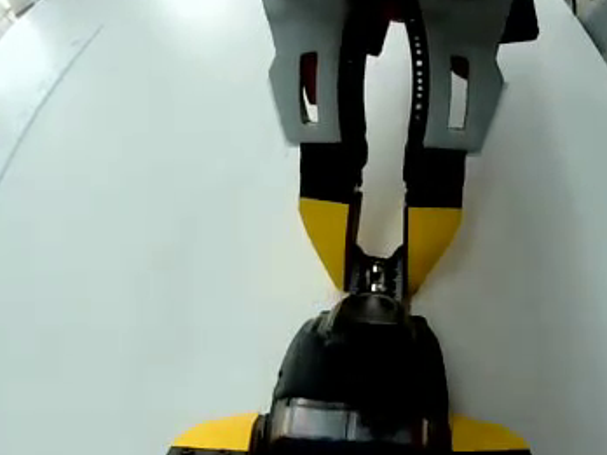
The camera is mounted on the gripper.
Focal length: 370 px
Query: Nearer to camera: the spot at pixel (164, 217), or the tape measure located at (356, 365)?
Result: tape measure located at (356, 365)
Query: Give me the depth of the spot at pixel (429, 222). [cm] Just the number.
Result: 13.0
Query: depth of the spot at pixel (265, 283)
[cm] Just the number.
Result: 18.7
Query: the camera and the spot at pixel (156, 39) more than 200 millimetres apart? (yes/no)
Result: Yes
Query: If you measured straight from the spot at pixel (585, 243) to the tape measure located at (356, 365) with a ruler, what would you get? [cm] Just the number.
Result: 17.0
